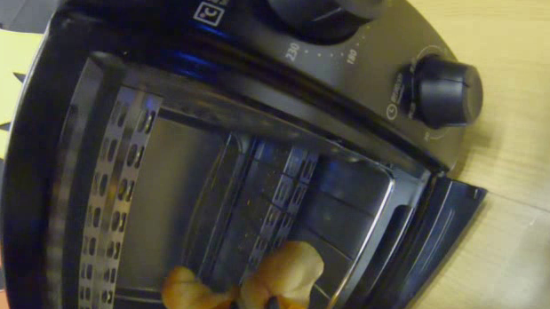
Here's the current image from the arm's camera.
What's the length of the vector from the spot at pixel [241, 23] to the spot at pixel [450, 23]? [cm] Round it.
approx 22 cm
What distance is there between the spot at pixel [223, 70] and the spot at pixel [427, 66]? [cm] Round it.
That's roughly 9 cm.
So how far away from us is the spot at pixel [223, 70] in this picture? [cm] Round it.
About 8 cm from the camera.
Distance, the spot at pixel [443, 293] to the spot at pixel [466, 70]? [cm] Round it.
~15 cm
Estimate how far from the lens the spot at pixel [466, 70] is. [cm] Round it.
Around 9 cm.
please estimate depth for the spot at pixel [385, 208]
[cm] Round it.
I'd estimate 15 cm.
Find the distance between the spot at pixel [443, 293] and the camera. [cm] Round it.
Close to 14 cm.
